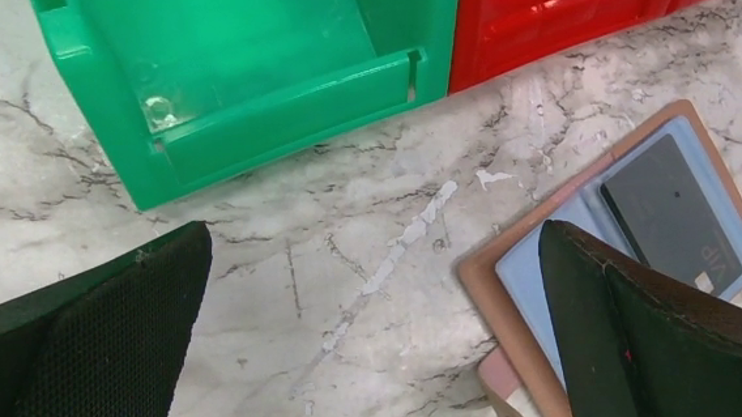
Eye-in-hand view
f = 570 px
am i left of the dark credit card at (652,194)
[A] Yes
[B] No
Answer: [A]
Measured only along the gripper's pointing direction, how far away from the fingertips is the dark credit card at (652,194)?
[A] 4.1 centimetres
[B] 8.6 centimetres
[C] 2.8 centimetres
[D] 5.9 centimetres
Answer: [B]
